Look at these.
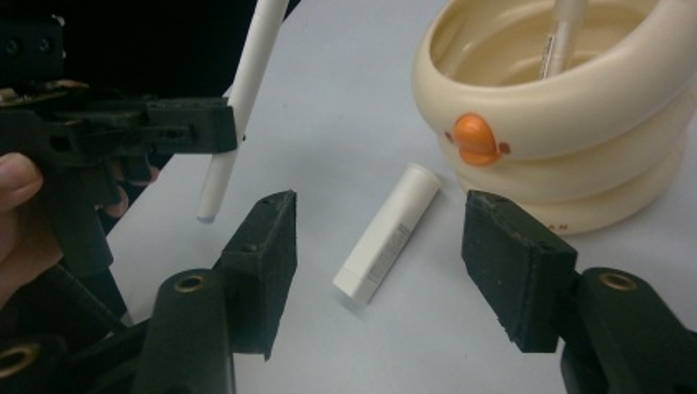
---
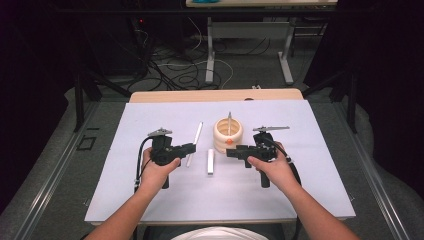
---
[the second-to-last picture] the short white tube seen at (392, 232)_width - 2.6 cm.
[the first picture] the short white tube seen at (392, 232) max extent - 8.8 cm.
